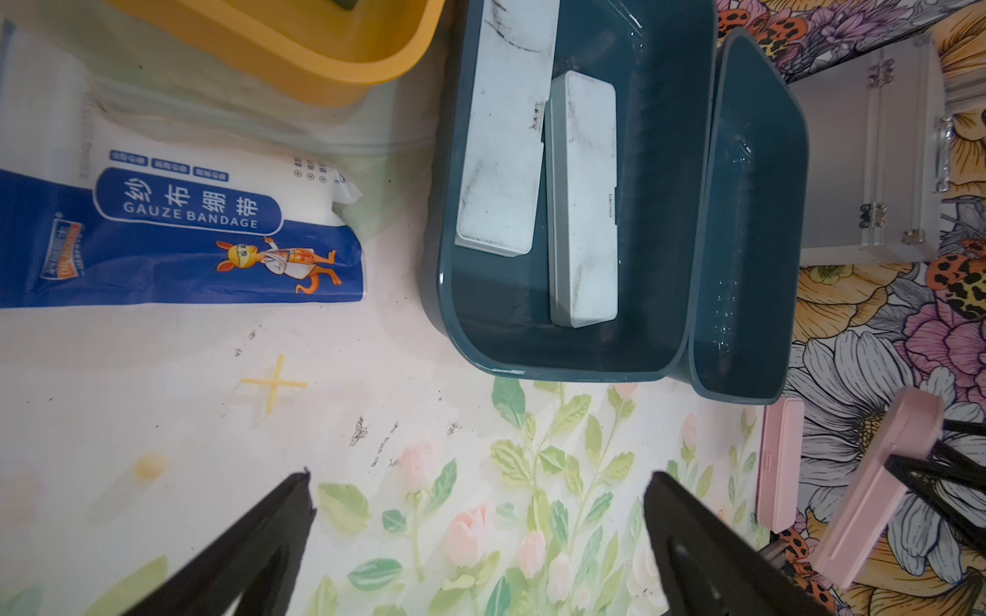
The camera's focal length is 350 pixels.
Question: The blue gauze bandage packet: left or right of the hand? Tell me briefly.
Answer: Left, that's it.

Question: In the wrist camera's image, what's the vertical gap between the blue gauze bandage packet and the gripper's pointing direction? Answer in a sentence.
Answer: Move 51 mm up.

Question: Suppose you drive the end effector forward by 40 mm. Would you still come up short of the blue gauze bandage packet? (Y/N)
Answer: Y

